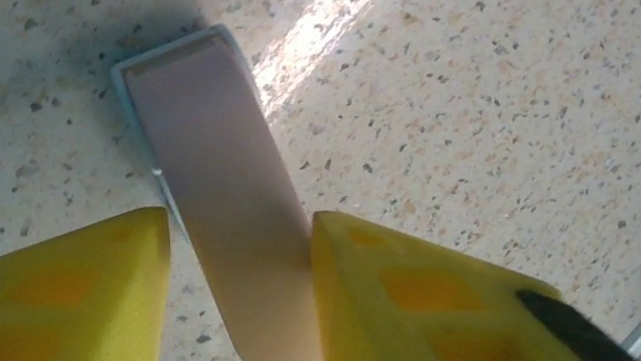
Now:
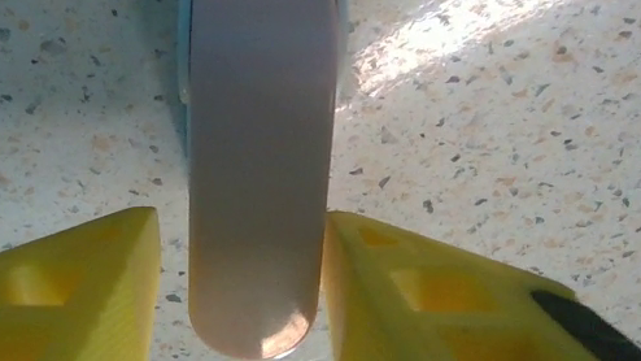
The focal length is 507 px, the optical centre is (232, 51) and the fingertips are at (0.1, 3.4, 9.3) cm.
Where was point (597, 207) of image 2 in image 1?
[480, 115]
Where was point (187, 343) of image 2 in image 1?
out of view
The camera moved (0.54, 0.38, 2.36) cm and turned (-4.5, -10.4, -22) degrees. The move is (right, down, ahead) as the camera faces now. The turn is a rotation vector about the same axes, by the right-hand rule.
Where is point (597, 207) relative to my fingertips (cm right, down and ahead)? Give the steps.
Same point in image 1: (480, 115)
Lens distortion: small
With the camera's turn undone = (480, 115) rotated by (4.5, 10.4, 22) degrees = (559, 195)
Parallax in x = 559 - 597 = -38 px
Pixels from centre = 559 - 232 = 327 px
Depth = (focal length * move right - pixels from centre * move ahead) / parallax = (507 * 0.54 - 327 * 2.36) / (-38) = (273.78 - 771.72) / (-38) = -497.94 / (-38) = 13.1 cm
Right of the camera ≈ 9.6 cm
Down from the camera ≈ 4.1 cm
From the fingertips = (right, down, depth) - fingertips = (9.6, 4.1, 13.1) - (0.1, 3.4, 9.3) = (9.5, 0.7, 3.8) cm
If I closed now, would that point be between the fingertips? no
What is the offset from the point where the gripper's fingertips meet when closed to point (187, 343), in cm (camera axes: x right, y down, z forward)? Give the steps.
Same point in image 1: out of view, so can't triangulate
Estimated depth ≈ 14.8 cm
Right of the camera = (x - centre x) * depth / focal length = (187 - 232) * 14.8 / 507 = -1.3 cm
Down from the camera = (y - centre y) * depth / focal length = (343 - 51) * 14.8 / 507 = 8.5 cm
From the fingertips = (right, down, depth) - fingertips = (-1.3, 8.5, 14.8) - (0.1, 3.4, 9.3) = (-1.4, 5.1, 5.5) cm
If I closed now, would that point be between the fingertips? no
